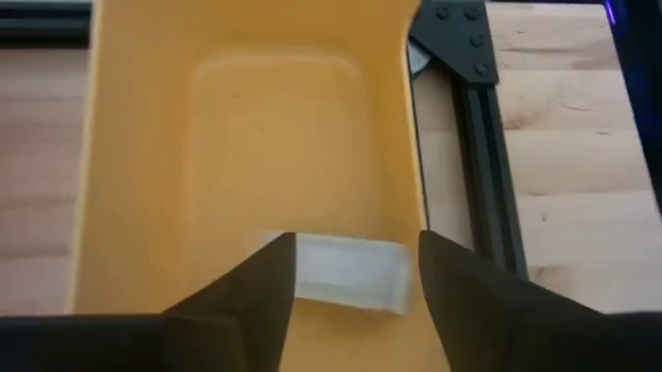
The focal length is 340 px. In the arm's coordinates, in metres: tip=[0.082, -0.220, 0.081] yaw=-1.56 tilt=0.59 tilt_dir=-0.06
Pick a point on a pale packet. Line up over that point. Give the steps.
Pale packet: pixel (347, 271)
Spot straight below the gripper: (345, 251)
Offset right in the image ≈ 0.000 m
Offset up in the image ≈ -0.010 m
Image right, in the arm's axes = (cos(yaw), sin(yaw)) = (cos(-1.56), sin(-1.56)) = (0.011, -1.000)
Image up, in the arm's axes = (-sin(yaw), cos(yaw)) = (1.000, 0.011)
Move = offset right × image right + offset up × image up = 0.000 × (0.011, -1.000) + (-0.010) × (1.000, 0.011) = (-0.010, 0.000) m
New position = tip + move = (0.082, -0.220) + (-0.010, 0.000) = (0.072, -0.220) m
Distance to move = √((-0.010)² + 0.000²) = 0.010 m
Lined up before moving (within 0.02 m)? 0.010 < 0.02, so yes
